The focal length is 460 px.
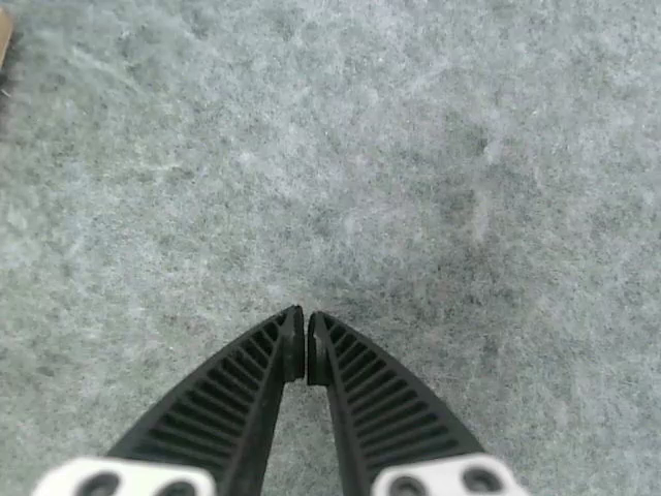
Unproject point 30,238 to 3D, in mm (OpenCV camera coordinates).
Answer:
(-96, -3, 145)

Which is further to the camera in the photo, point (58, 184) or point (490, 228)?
point (490, 228)

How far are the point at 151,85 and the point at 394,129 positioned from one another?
88mm

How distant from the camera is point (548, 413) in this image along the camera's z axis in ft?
0.563

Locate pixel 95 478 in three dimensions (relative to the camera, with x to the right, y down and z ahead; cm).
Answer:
(-3.7, 3.5, 7.0)

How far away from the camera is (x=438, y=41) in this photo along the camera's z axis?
190mm

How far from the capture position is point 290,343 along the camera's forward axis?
11.8cm

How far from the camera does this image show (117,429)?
142mm

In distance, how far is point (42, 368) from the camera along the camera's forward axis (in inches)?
5.51

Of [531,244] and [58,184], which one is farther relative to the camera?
[531,244]

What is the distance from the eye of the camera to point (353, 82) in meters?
0.179

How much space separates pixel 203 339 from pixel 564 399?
5.20 inches

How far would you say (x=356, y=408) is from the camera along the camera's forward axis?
3.70 inches

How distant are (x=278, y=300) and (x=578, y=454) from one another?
0.406ft

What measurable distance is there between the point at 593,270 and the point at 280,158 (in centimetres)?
13.0

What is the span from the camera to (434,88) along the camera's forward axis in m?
0.185

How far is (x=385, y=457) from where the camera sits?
0.080 m

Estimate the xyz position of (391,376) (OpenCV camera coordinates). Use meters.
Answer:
(0.012, 0.029, 0.104)

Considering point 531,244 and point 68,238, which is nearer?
point 68,238

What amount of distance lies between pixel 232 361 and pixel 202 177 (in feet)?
0.255

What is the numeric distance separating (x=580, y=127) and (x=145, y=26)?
0.175 m
